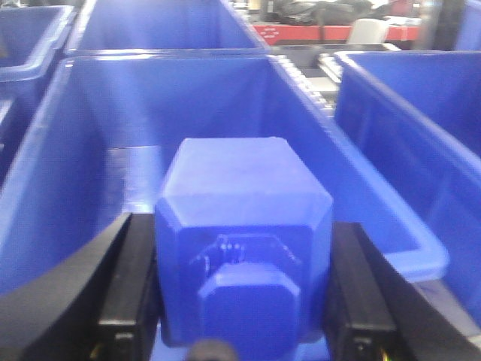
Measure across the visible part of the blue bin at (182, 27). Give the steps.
Real span ≈ 34.2 cm
Edges: (74, 27), (251, 27)
Span in pixels = 251 − 74 = 177 px
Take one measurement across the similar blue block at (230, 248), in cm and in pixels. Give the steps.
Real span ≈ 4.1 cm
Edges: (157, 248), (329, 248)
Span in pixels = 329 − 157 = 172 px
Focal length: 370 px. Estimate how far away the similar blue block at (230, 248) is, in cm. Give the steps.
Distance from the camera = focal length × real span / span in pixels = 370 × 4.1 / 172 = 8.8 cm
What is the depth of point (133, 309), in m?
0.08
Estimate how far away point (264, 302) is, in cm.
8.5
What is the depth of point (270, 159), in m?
0.11
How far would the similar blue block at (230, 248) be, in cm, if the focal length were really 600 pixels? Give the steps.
Distance from the camera = focal length × real span / span in pixels = 600 × 4.1 / 172 = 14.3 cm
